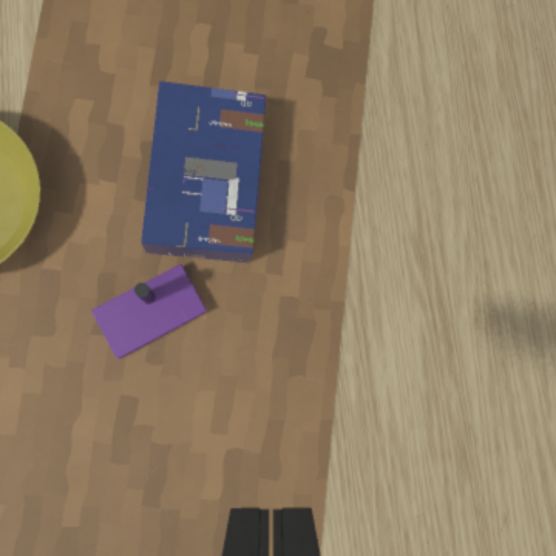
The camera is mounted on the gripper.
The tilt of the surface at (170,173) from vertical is 90°.
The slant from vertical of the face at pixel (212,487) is 90°.
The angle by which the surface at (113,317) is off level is 0°.
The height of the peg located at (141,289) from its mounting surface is 4 centimeters.
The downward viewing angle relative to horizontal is 79°.
